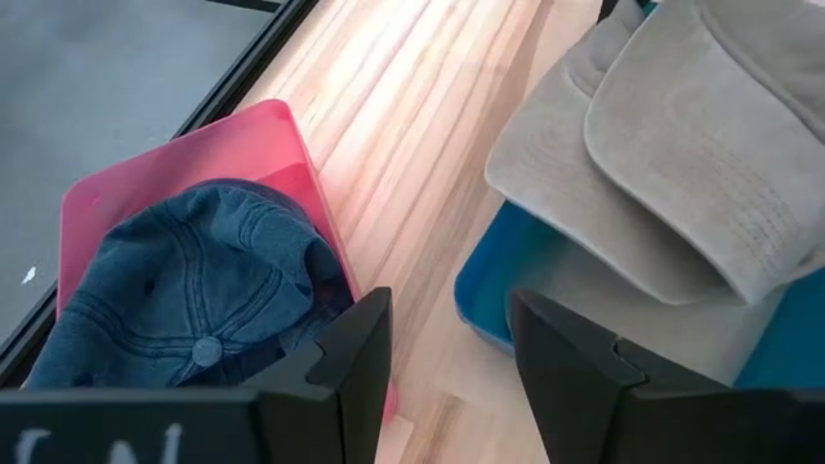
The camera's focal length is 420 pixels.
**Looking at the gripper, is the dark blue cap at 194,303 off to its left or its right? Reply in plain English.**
Left, that's it.

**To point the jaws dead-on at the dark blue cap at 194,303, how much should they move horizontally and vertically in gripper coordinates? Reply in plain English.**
Go 0.151 m to the left and 0.074 m down.

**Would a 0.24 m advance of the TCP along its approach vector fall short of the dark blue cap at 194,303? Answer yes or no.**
No

